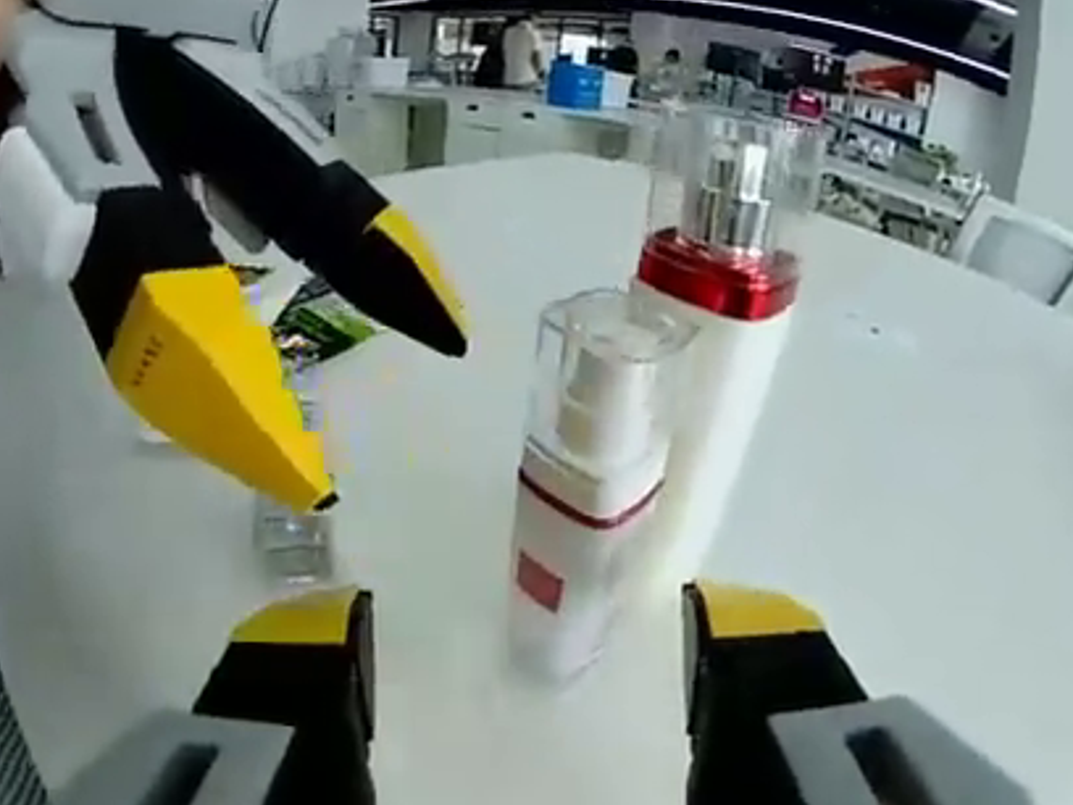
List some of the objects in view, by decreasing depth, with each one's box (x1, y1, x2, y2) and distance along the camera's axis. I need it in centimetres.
1. blue box: [547, 61, 605, 110], 268.4 cm
2. green snack packet: [271, 276, 379, 368], 35.0 cm
3. small clear bottle: [252, 358, 337, 587], 16.4 cm
4. red white pump bottle: [631, 110, 818, 589], 12.9 cm
5. red white pump bottle: [510, 289, 694, 681], 11.2 cm

